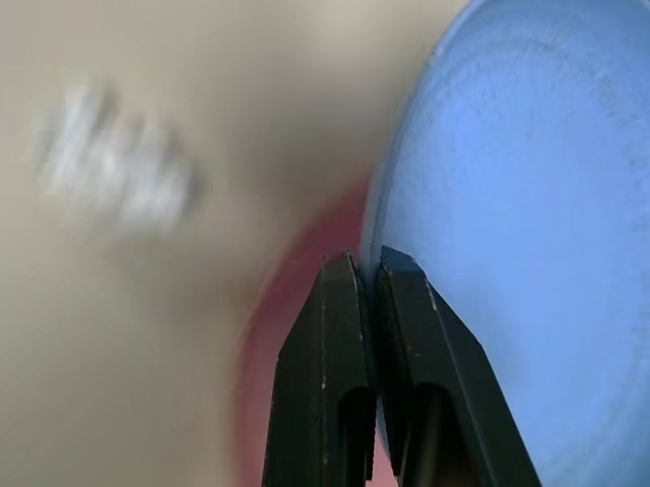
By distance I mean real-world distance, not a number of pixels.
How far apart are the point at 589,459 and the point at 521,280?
83 mm

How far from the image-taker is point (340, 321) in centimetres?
6.8

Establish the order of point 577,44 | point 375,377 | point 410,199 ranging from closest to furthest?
point 375,377, point 410,199, point 577,44

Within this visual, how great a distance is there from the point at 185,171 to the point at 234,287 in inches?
1.84

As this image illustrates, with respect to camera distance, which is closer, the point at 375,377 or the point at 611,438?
the point at 375,377

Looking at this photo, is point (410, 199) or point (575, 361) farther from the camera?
point (575, 361)

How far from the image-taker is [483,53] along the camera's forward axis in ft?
0.411

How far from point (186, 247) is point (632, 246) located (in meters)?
0.186

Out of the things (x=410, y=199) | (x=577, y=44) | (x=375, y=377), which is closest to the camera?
(x=375, y=377)

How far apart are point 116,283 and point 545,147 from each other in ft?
0.511

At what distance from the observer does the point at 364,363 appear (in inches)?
2.42

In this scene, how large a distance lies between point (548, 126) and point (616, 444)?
0.130 meters

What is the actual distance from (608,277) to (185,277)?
169 mm

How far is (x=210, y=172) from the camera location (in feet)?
0.502

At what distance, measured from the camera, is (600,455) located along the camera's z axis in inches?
6.18

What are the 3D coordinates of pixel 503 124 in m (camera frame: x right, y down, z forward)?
(0.059, -0.039, 0.130)

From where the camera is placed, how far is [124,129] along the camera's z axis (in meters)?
0.138

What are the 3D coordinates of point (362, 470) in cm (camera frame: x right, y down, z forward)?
(0.7, 3.6, 6.3)

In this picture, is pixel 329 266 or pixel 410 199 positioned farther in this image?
pixel 410 199

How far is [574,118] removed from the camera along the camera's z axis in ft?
0.490

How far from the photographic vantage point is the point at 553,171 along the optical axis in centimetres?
14.3

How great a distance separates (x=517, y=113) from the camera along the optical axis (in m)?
0.133

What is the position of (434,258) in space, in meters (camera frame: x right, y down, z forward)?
(0.032, 0.004, 0.115)
